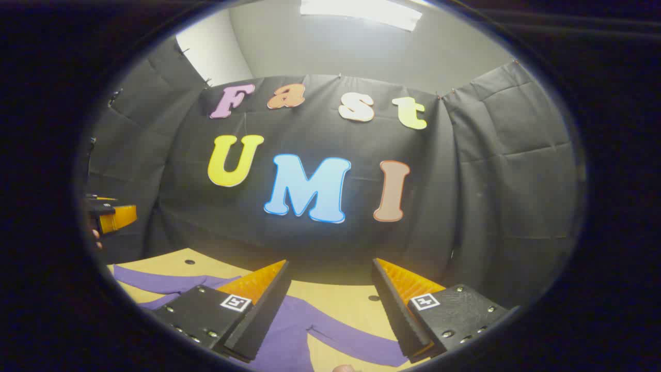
The scene depth at the point at x=351, y=80 is 83.9 centimeters.
The Euclidean distance from the point at x=251, y=84 to the point at x=424, y=210 measures 133.1 centimeters.
From where the picture was taken, the point at x=251, y=84 is about 80.9 centimeters away.
The camera sees the point at x=328, y=186 at a depth of 66.0 centimeters.
The segment joining the point at x=306, y=164 and the point at x=351, y=80 has a length of 72.7 centimeters.
